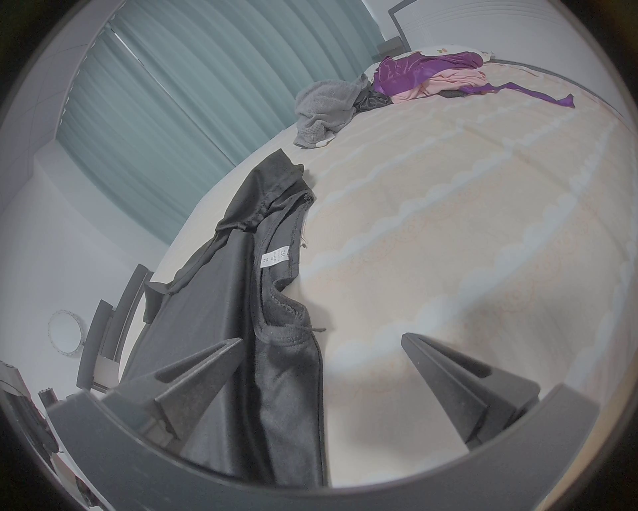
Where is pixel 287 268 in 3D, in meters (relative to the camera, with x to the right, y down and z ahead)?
(-0.029, 0.012, 0.158)

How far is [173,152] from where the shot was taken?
45.58 inches

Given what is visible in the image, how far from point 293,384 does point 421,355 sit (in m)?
0.07

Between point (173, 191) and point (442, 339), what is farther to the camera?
point (173, 191)

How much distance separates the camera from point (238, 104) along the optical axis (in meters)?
1.02

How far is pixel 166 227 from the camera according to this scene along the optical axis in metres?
1.76

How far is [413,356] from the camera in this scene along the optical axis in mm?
69

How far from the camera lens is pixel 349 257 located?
131 millimetres

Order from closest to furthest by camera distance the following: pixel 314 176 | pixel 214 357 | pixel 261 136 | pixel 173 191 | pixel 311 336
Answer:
pixel 214 357
pixel 311 336
pixel 314 176
pixel 261 136
pixel 173 191

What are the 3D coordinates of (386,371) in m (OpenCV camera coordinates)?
(0.035, 0.060, 0.076)

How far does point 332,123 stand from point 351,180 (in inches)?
9.71

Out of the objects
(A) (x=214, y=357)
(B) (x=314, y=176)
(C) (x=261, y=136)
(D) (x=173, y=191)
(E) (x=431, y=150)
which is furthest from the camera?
(D) (x=173, y=191)

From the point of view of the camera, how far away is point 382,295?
0.10 m

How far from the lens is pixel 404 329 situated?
0.274 ft

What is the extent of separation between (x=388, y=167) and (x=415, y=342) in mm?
172

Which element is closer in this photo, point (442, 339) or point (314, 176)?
point (442, 339)

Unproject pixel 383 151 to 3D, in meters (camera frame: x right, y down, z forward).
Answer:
(0.084, -0.135, 0.194)

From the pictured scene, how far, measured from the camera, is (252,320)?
0.440 feet

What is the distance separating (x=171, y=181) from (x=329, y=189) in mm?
2042

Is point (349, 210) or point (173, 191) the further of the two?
point (173, 191)

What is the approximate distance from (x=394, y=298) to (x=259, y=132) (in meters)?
1.65

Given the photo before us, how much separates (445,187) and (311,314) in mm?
148

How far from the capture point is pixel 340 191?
0.19 meters
